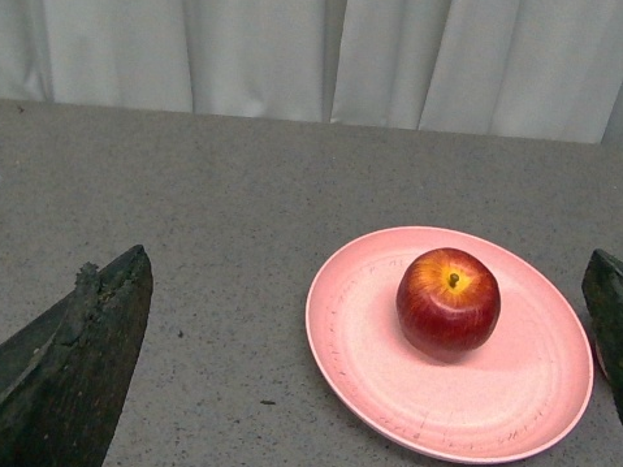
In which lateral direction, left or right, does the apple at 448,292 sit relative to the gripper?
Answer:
Right for the apple at 448,292.
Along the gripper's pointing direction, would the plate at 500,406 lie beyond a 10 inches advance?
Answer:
no
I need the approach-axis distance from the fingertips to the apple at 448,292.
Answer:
21 centimeters from the fingertips.
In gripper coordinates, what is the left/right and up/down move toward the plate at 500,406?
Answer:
It's 13 centimeters to the right and 28 centimeters down.
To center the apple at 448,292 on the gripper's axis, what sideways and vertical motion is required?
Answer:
To center the apple at 448,292 on the tool axis, the gripper moves 9 centimeters to the right and 20 centimeters down.
